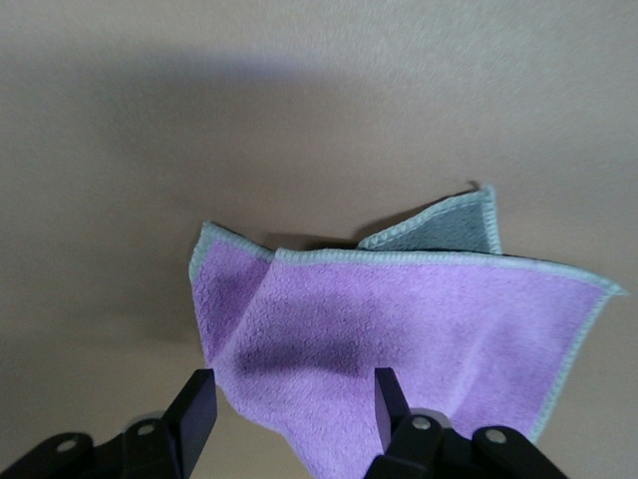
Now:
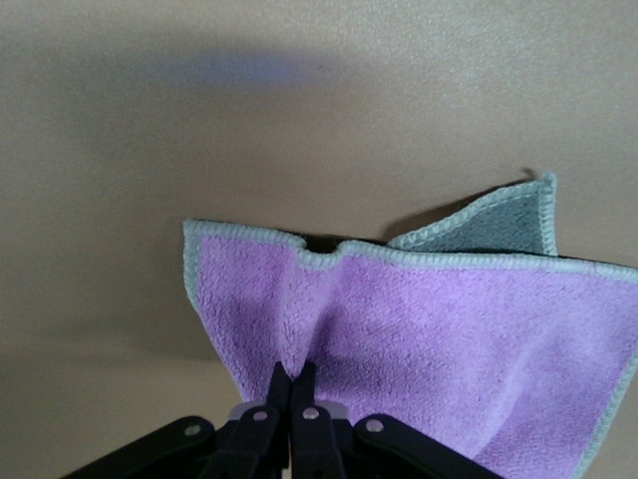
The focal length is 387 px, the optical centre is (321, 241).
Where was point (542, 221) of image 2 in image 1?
[487, 225]
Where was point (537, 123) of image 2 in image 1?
[477, 144]
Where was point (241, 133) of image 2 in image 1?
[239, 152]
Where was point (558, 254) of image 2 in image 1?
[503, 253]
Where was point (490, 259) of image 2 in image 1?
[443, 256]
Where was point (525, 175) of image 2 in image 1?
[471, 186]
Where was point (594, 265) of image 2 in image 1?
[535, 263]
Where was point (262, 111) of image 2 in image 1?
[255, 135]
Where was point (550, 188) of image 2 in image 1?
[490, 197]
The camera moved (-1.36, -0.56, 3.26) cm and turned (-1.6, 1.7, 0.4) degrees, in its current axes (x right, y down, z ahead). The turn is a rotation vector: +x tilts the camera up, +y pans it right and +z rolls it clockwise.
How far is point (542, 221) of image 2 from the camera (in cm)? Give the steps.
In image 1: (487, 225)
Lens distortion: small
Without the rotation = (487, 225) rotated by (1.6, -1.7, -0.4) degrees = (474, 213)
Shift in x = 474 − 542 = -68 px
Pixels from centre = 474 − 321 = 153 px
Depth = (focal length × move right − pixels from centre × move ahead) ÷ shift = (387 × (-1.36) − 153 × 3.26) ÷ (-68) = (-526.32 − 498.78) ÷ (-68) = -1025.1 ÷ (-68) = 15.1 cm
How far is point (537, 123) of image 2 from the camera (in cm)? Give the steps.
In image 1: (477, 144)
Lens distortion: small
Without the rotation = (477, 144) rotated by (1.6, -1.7, -0.4) degrees = (464, 133)
Shift in x = 464 − 537 = -73 px
Pixels from centre = 464 − 321 = 143 px
Depth = (focal length × move right − pixels from centre × move ahead) ÷ shift = (387 × (-1.36) − 143 × 3.26) ÷ (-73) = (-526.32 − 466.18) ÷ (-73) = -992.5 ÷ (-73) = 13.6 cm
